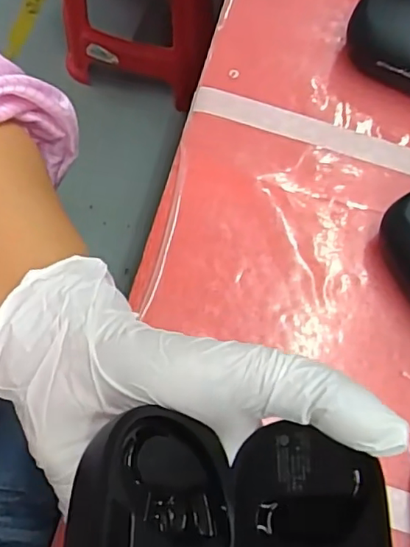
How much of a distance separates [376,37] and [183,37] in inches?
34.21

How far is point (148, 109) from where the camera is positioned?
1.307 meters

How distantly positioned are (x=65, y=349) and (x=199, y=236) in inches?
5.91

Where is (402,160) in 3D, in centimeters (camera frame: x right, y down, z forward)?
(12.1, -6.8, 34.7)

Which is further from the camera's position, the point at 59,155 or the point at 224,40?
the point at 224,40

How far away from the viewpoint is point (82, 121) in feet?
4.422

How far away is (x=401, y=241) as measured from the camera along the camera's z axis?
0.301m

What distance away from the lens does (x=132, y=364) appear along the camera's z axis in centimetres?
17.8

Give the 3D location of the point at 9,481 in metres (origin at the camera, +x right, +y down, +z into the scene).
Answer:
(-0.112, 0.120, 0.307)

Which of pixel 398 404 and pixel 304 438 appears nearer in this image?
pixel 304 438

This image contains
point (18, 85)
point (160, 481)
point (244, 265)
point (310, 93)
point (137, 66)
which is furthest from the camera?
point (137, 66)

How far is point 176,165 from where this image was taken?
0.353 metres

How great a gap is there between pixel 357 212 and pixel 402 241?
0.040m

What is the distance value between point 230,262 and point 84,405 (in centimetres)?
15.6

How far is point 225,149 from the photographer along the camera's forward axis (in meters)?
0.353

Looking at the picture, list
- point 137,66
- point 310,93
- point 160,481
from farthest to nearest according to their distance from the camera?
1. point 137,66
2. point 310,93
3. point 160,481

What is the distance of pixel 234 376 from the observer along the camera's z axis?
6.90 inches

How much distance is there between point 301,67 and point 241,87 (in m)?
0.043

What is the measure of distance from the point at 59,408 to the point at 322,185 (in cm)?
21.8

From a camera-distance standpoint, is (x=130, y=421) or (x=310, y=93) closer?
(x=130, y=421)

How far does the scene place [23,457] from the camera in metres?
0.316

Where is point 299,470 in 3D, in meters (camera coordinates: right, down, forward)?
(0.032, 0.067, 0.180)

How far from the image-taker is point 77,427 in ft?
0.605
